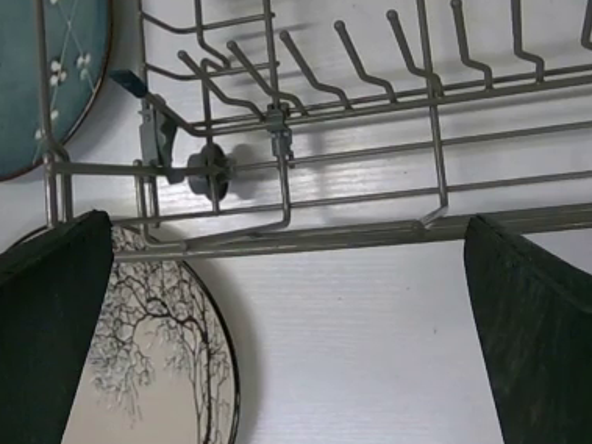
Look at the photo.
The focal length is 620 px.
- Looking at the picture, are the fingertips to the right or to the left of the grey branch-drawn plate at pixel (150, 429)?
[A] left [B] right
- [B]
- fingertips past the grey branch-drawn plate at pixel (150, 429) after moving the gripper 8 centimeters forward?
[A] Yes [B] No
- [A]
